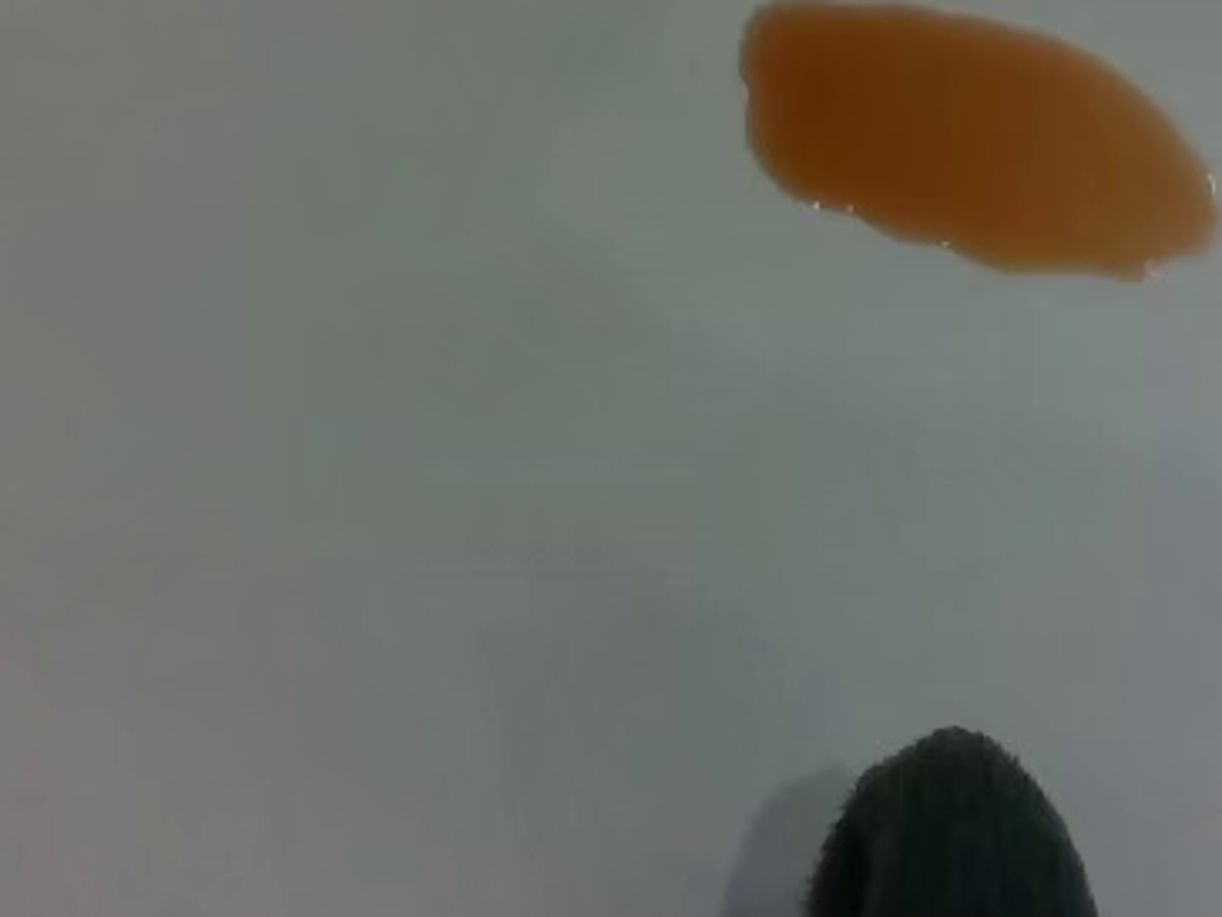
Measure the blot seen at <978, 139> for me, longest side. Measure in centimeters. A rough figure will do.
7 cm
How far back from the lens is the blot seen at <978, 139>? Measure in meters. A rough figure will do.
0.27 m
